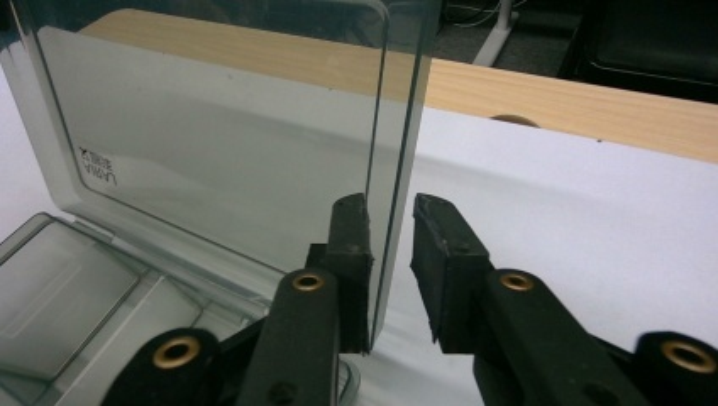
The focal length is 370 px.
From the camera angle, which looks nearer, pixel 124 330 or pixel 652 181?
pixel 124 330

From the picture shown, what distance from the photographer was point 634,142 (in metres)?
0.267

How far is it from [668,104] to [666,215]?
0.462ft

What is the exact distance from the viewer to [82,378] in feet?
0.469

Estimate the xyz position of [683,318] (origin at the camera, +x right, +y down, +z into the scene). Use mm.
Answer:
(152, 55, 171)

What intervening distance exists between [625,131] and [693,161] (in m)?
0.061

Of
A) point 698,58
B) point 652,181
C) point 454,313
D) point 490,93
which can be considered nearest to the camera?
point 454,313

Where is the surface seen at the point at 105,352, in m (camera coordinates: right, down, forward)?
(-0.103, 0.062, 0.149)

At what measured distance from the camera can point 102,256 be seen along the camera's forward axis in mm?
187

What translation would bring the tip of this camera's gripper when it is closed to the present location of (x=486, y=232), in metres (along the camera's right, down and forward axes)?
(0.064, 0.011, 0.097)

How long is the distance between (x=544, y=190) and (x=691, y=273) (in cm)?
7.9

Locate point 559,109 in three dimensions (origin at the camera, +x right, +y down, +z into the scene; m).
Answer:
(0.163, -0.075, 0.296)

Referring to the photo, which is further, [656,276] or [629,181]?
[629,181]

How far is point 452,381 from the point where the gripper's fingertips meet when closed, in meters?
0.098

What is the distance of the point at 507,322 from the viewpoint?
6.0 cm

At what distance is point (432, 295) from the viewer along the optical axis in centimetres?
8.4

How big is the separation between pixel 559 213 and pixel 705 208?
0.076 meters

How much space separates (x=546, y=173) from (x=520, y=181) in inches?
0.69

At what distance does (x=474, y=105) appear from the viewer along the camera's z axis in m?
0.310

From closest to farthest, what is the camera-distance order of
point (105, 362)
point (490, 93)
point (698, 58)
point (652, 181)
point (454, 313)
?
point (454, 313)
point (105, 362)
point (652, 181)
point (490, 93)
point (698, 58)

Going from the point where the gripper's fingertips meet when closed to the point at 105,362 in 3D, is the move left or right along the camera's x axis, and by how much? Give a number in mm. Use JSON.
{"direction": "left", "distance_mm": 113}

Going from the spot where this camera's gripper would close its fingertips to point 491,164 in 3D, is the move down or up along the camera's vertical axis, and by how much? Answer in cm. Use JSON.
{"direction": "up", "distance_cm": 3.1}

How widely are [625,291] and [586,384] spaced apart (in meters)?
0.170

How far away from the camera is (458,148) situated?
0.825 feet

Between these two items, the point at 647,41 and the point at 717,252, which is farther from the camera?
the point at 647,41

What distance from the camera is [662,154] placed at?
0.226m

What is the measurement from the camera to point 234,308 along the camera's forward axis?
0.154 metres
